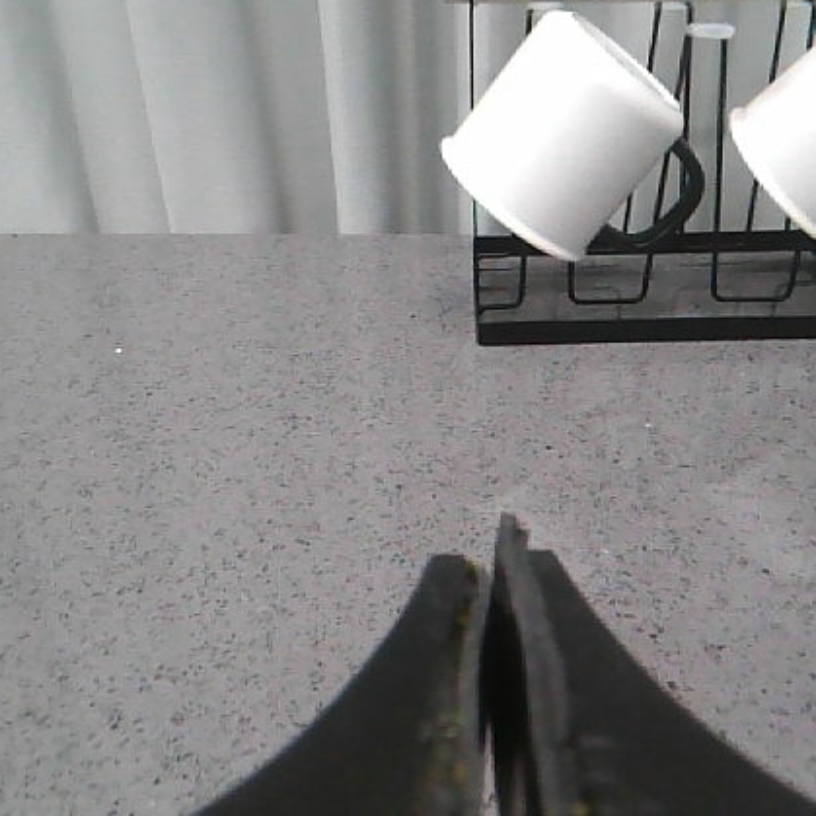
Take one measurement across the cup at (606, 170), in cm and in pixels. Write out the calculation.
Actual size ≈ 12.2 cm
Edges: (494, 82), (677, 227)
Size in pixels = √((677 - 494)² + (227 - 82)²) = 233 px
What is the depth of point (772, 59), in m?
0.549
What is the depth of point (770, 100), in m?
0.474
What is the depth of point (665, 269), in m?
0.601
